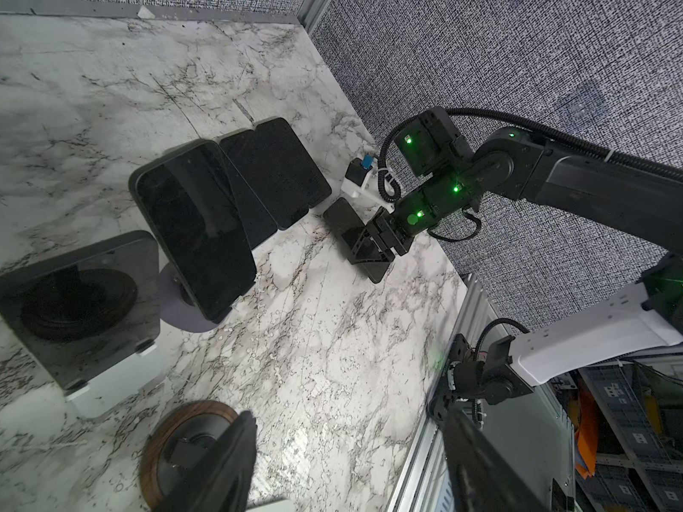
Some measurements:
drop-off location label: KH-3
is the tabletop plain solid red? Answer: no, it's white with a marble pattern
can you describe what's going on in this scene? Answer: several dark phones or phone-like devices, some propped on stands, are on a white marble-patterned surface. a black robot arm with green lights reaches in from the right, with its gripper at a small dark device. grey speckled partition panels stand behind the table.
Given 200 mm, is the point at (226,56) nearer the camera than that? Answer in JSON. Answer: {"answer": false}
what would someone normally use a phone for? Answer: it's normally used for making calls, sending messages and running apps.
In this picture, how far from the camera is the point at (195,202)? In millimeters, please. No need to be exact. Answer in JSON. Answer: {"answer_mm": 226}
What depth does the camera see the white stand at pixel (113,381) at? In millimeters, please. No need to be exact. Answer in JSON. Answer: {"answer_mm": 258}
What's the camera's distance to the point at (165,94)? In millimeters, please. No need to be exact. Answer in JSON. Answer: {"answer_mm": 394}
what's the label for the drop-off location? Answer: KH-3
